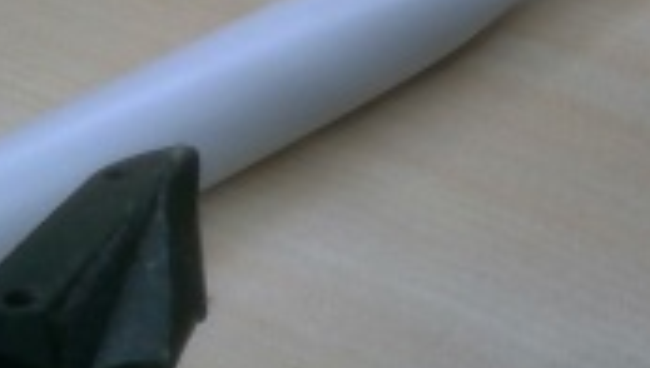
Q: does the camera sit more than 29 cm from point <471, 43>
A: no
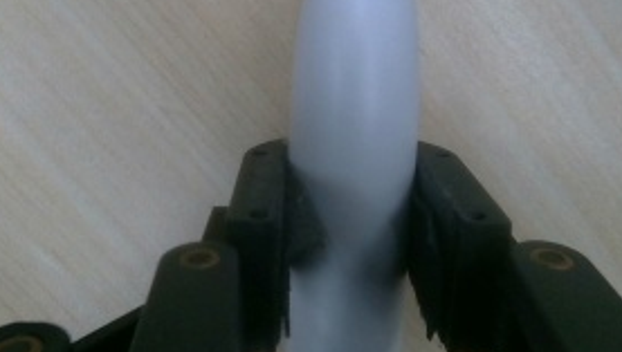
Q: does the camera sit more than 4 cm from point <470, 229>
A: yes
